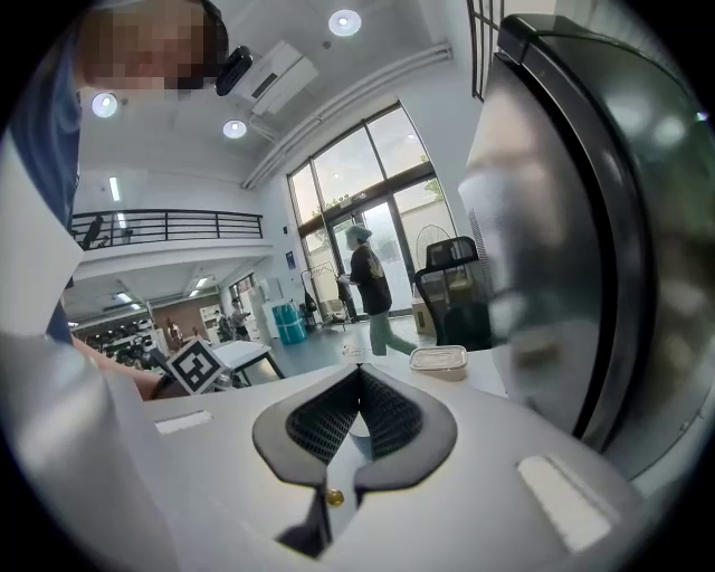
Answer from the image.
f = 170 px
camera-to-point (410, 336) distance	2.35 metres
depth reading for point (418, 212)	2.89 metres
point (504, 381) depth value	0.27 metres
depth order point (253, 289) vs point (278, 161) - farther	point (253, 289)
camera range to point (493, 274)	0.28 metres
